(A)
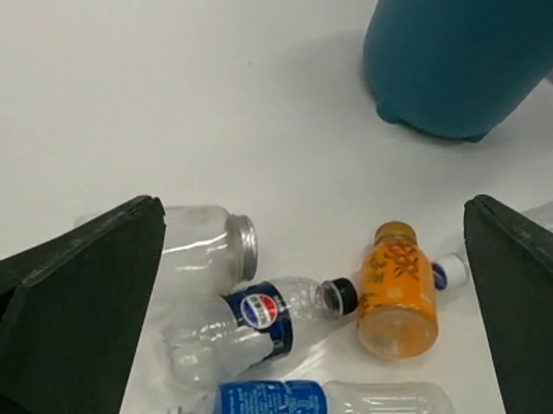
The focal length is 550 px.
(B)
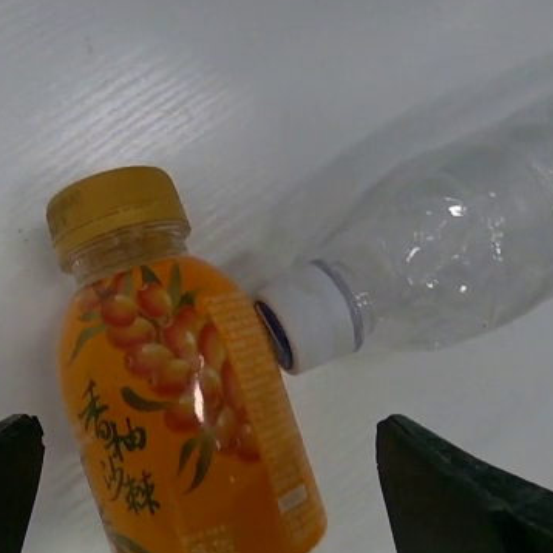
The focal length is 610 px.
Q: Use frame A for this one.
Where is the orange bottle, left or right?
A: right
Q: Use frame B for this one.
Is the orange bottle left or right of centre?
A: left
